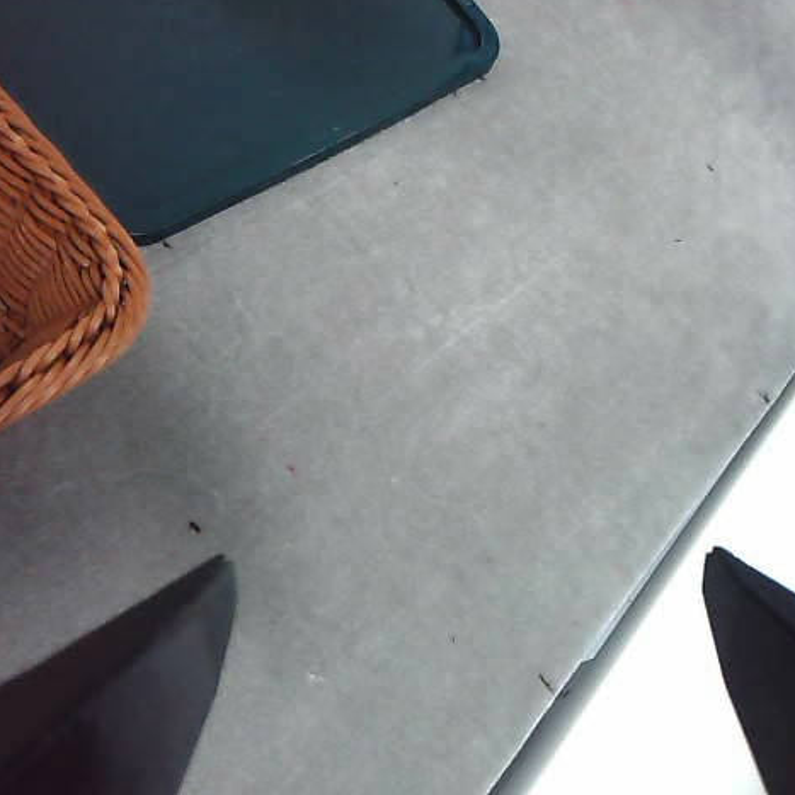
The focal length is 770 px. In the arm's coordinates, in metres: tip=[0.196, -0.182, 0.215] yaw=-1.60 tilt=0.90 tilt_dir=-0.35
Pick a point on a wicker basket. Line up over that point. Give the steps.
Wicker basket: pixel (29, 274)
Going straight down, the gripper lands at: (285, 700)
Error right in the picture ≈ -0.110 m
Error up in the picture ≈ 0.134 m
Picture right, in the arm's axes = (cos(yaw), sin(yaw)) = (cos(-1.60), sin(-1.60)) = (-0.029, -1.000)
Picture up, in the arm's axes = (-sin(yaw), cos(yaw)) = (1.000, -0.029)
Move = error right · picture right + error up · picture up = -0.110 · (-0.029, -1.000) + 0.134 · (1.000, -0.029) = (0.137, 0.106) m
Goal = tip + move = (0.196, -0.182) + (0.137, 0.106) = (0.333, -0.076) m
Distance to move = √(0.137² + 0.106²) = 0.173 m
Lined up to begin with (within 0.02 m)? 0.173 ≥ 0.02, so no
